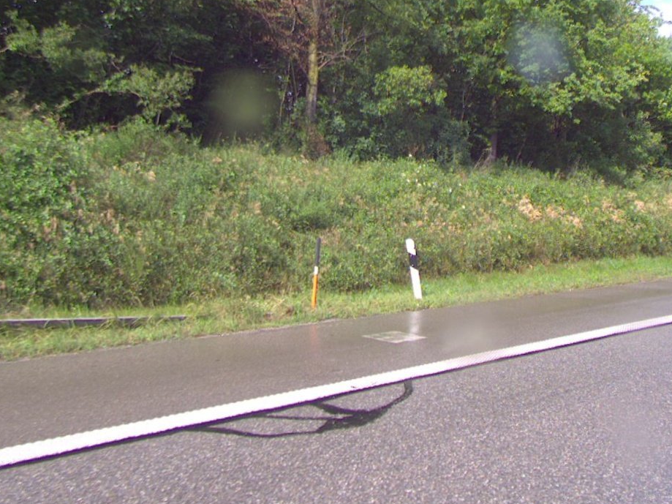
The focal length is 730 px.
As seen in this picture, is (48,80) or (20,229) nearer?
(20,229)

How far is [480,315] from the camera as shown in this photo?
10366mm

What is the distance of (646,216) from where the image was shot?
23482 millimetres

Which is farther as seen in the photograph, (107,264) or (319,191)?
(319,191)

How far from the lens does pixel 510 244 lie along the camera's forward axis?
709 inches

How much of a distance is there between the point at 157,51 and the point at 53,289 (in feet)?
35.6

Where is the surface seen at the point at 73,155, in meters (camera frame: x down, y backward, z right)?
(-1.68, -12.95, -4.74)

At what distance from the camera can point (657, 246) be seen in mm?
22824

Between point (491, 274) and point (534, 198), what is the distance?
17.2 feet

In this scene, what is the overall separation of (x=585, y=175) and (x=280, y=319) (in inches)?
804

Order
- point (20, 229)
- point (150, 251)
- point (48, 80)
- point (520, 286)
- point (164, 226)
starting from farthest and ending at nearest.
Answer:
point (48, 80), point (520, 286), point (164, 226), point (150, 251), point (20, 229)

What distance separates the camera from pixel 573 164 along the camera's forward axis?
30.6 metres

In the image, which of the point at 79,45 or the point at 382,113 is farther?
the point at 382,113

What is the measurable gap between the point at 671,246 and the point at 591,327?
16.1 m

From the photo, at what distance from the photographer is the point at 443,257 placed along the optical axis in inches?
642

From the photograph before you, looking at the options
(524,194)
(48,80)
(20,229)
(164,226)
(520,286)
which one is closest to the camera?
(20,229)

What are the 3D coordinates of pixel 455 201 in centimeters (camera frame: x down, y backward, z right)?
(-129, -1910, 314)

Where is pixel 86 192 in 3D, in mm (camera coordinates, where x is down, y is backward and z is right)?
(-969, -12276, -4246)

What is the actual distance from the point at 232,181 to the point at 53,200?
14.1 ft

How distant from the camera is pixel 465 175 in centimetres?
2136

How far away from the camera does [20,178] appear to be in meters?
11.5

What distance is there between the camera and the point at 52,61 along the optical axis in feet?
47.3

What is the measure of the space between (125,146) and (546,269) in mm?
10497
